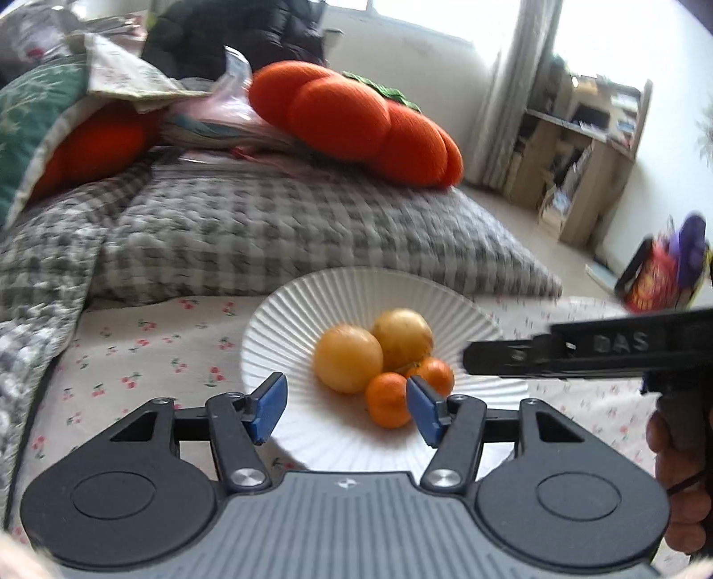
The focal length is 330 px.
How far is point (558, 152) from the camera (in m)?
1.82
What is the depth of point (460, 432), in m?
0.08
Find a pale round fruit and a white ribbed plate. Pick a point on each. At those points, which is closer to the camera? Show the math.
Pale round fruit: at (347, 358), depth ≈ 22.2 cm
White ribbed plate: at (325, 429), depth ≈ 19.8 cm
Depths: 19.8 < 22.2
Closer: white ribbed plate
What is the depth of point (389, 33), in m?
1.59
